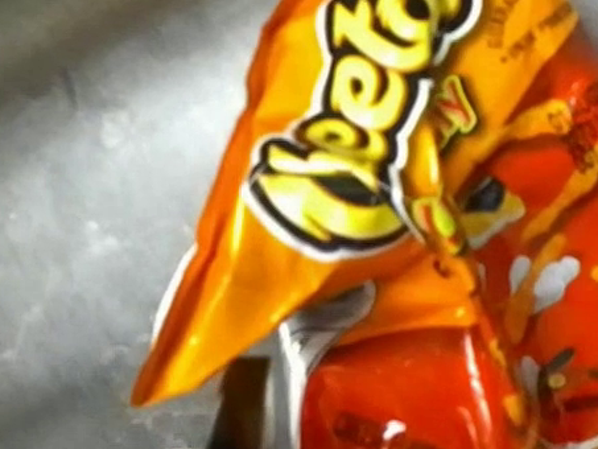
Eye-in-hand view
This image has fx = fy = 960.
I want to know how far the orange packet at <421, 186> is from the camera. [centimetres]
15.0 cm
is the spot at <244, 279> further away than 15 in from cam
no
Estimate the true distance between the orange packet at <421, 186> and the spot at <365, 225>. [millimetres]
14 mm
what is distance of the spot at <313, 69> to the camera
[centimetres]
16.7 cm
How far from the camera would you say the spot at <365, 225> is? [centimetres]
16.0 cm
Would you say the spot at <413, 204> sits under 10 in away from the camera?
yes
